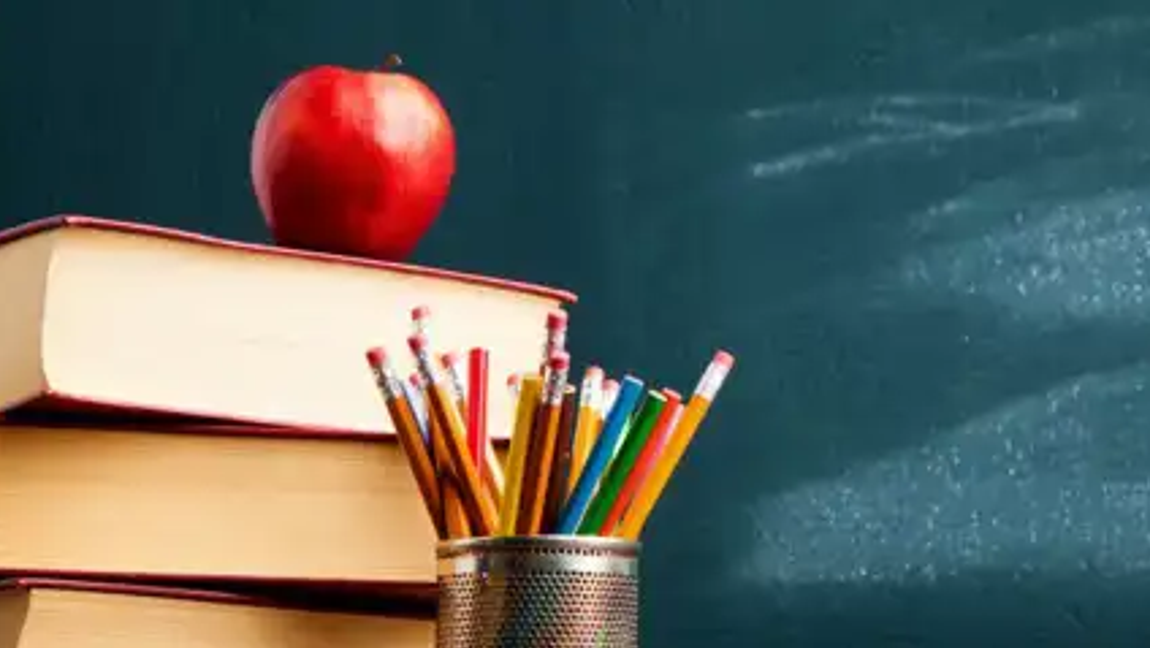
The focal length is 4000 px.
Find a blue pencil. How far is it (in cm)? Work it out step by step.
Position in the image: (600, 456)
Edge pixels: (562, 532), (636, 378)
Size in pixels = sqrt((636 - 562)^2 + (532 - 378)^2) = 171 px
Physical size ≈ 6.6 cm
Depth = focal length * physical size / size in pixels = 4000 * 6.6 / 171 = 154.4 cm
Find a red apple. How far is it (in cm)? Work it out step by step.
Position in the image: (353, 161)
Edge pixels: (256, 183), (451, 139)
Size in pixels = sqrt((451 - 256)^2 + (183 - 139)^2) = 200 px
Physical size ≈ 8.3 cm
Depth = focal length * physical size / size in pixels = 4000 * 8.3 / 200 = 166.0 cm
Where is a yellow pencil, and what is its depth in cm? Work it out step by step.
Position in the image: (676, 446)
Edge pixels: (625, 538), (728, 353)
Size in pixels = sqrt((728 - 625)^2 + (538 - 353)^2) = 212 px
Physical size ≈ 8.3 cm
Depth = focal length * physical size / size in pixels = 4000 * 8.3 / 212 = 156.6 cm
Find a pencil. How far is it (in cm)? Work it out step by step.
Position in the image: (454, 446)
Edge pixels: (413, 337), (489, 535)
Size in pixels = sqrt((489 - 413)^2 + (535 - 337)^2) = 212 px
Physical size ≈ 8.1 cm
Depth = focal length * physical size / size in pixels = 4000 * 8.1 / 212 = 152.8 cm
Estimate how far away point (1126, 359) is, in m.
2.109
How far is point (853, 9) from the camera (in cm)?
212.8
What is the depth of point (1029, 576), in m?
2.085
